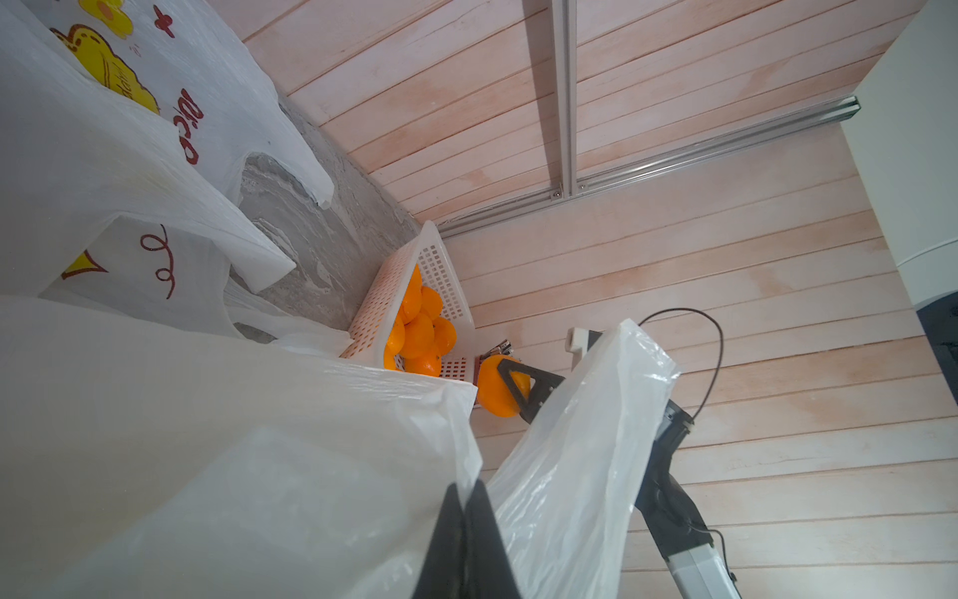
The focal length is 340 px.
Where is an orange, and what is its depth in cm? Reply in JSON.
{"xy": [420, 335], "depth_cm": 55.1}
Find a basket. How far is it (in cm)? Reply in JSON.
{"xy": [367, 352], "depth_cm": 37.6}
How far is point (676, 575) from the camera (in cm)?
38.0
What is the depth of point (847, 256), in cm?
66.3
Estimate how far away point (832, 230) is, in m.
0.68
